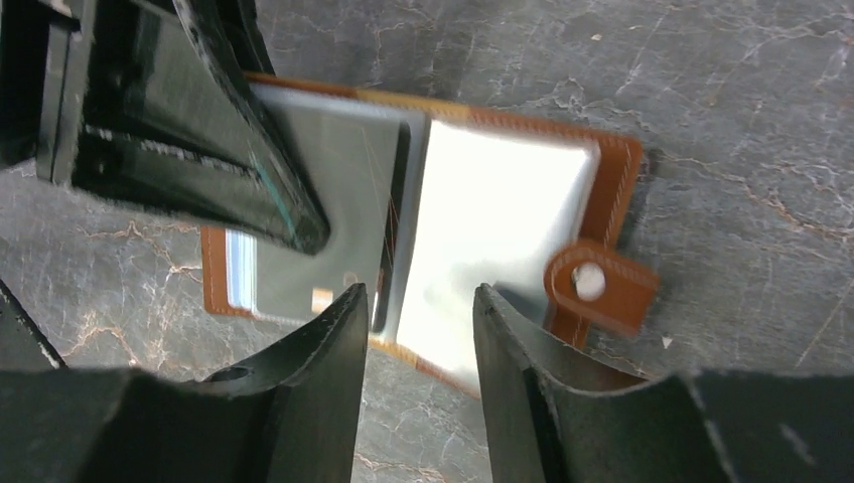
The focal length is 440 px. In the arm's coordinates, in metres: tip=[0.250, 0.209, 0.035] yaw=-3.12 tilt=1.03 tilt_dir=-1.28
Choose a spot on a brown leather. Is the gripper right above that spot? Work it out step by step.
Brown leather: at (614, 311)
Going straight down, the gripper lands at: (437, 290)
Offset right in the image ≈ 0.062 m
Offset up in the image ≈ -0.006 m
Image right, in the arm's axes = (cos(yaw), sin(yaw)) = (cos(-3.12), sin(-3.12)) = (-1.000, -0.022)
Image up, in the arm's axes = (-sin(yaw), cos(yaw)) = (0.022, -1.000)
Move = offset right * image right + offset up * image up = 0.062 * (-1.000, -0.022) + (-0.006) * (0.022, -1.000) = (-0.062, 0.005) m
Goal = tip + move = (0.250, 0.209) + (-0.062, 0.005) = (0.188, 0.214) m
Length of the move = sqrt((-0.062)^2 + 0.005^2) = 0.062 m
Lined up (within 0.02 m)? 0.062 >= 0.02, so no
